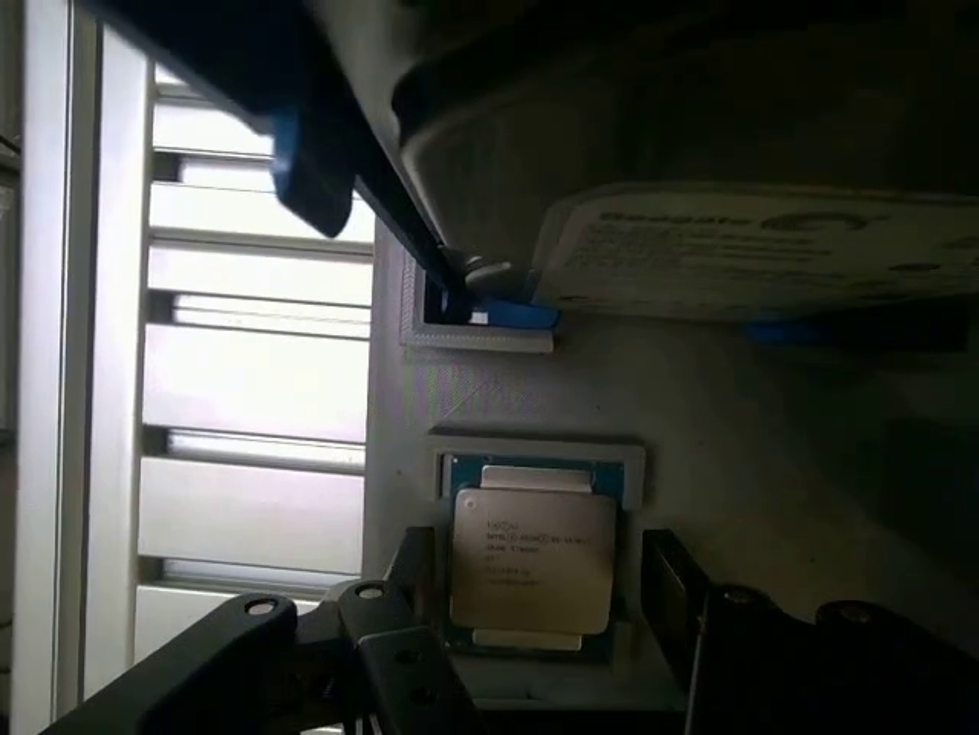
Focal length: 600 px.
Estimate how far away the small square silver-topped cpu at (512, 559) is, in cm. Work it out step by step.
Real size ~ 4.1 cm
Endpoints: (451, 556), (612, 565)
Size in pixels = sqrt((612 - 451)**2 + (565 - 556)**2) = 161 px
Depth = focal length * real size / size in pixels = 600 * 4.1 / 161 = 15.3 cm
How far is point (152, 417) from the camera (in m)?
0.176
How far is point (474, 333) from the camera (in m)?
0.129
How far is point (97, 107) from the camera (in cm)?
17.3
